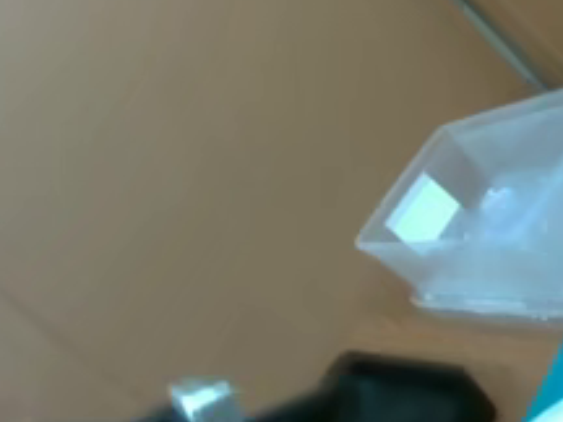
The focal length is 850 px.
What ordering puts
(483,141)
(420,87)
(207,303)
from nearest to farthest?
(483,141) < (207,303) < (420,87)

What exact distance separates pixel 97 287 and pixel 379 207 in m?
0.329

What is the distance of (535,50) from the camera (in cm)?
103.1

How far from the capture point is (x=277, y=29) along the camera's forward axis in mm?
1029

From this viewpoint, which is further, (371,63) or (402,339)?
(371,63)

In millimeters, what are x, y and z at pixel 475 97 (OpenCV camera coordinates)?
(263, -153, 1114)

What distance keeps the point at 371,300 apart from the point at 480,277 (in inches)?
12.10

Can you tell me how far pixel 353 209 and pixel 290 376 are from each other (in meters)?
0.215

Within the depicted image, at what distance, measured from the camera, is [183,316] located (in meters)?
0.989

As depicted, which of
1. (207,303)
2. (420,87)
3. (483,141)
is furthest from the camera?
(420,87)

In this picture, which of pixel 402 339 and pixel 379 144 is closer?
pixel 402 339

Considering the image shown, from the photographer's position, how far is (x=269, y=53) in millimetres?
1027

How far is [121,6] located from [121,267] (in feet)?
0.951

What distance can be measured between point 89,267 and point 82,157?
4.67 inches

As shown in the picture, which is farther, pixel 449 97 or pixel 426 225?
pixel 449 97

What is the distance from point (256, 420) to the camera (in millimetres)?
502

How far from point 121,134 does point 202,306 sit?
0.700ft

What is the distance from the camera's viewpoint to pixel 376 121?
1.070 meters

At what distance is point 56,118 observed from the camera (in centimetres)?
95.2

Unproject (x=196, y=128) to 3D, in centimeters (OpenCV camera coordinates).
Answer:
(-9.3, -9.5, 99.7)

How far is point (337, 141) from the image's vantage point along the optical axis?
105.2 cm

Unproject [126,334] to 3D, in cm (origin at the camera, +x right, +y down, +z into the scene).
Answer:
(-16.4, 13.4, 96.9)

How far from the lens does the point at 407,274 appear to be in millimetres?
915
